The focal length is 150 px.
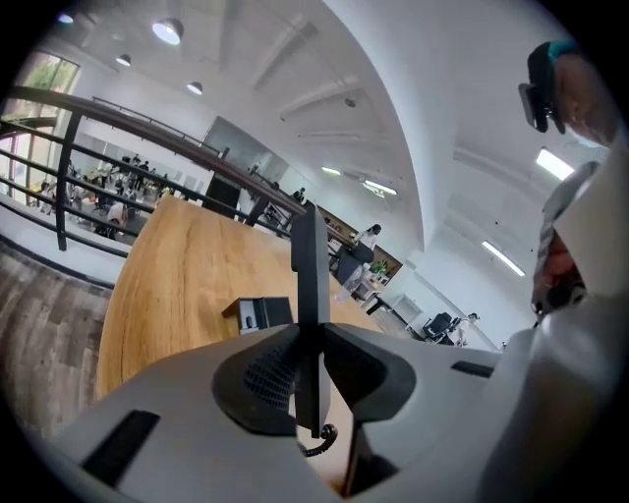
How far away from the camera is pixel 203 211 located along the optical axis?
22.80 inches

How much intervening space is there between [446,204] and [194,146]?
4654 millimetres

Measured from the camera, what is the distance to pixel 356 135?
123.97 inches

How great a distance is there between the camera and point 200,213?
21.40 inches

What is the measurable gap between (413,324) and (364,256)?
341.0cm

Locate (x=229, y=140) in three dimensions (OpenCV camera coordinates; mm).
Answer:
(-3082, -4101, 4308)

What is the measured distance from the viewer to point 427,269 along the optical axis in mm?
3700

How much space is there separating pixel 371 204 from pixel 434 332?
4.546 m

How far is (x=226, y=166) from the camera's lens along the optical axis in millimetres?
652

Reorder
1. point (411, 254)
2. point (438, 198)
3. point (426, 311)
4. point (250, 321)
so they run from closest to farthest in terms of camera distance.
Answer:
point (250, 321)
point (438, 198)
point (426, 311)
point (411, 254)

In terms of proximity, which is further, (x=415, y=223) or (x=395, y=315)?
(x=395, y=315)

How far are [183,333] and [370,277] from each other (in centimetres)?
195.9

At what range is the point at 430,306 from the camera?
3311 millimetres

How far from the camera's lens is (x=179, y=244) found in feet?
1.115

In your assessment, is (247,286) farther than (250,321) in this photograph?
Yes

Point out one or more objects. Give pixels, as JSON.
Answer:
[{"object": "dark metal railing", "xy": [99, 118]}, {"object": "white vaulted ceiling", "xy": [392, 88]}]

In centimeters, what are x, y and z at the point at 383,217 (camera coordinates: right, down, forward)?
(250.6, -120.7, 489.6)

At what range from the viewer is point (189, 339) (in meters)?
0.188
